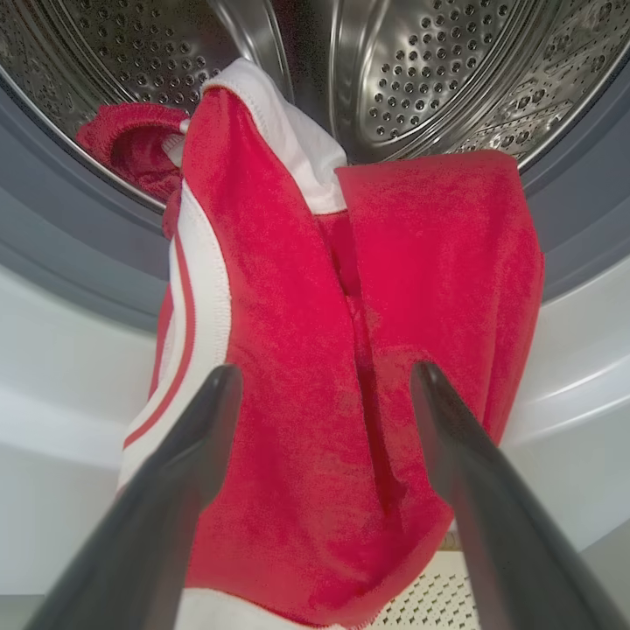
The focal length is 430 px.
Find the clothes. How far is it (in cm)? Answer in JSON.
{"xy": [325, 350], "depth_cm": 17.6}
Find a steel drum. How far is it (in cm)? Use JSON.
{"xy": [430, 70], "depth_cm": 42.6}
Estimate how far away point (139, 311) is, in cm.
17.5
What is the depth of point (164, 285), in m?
0.178
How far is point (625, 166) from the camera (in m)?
0.171
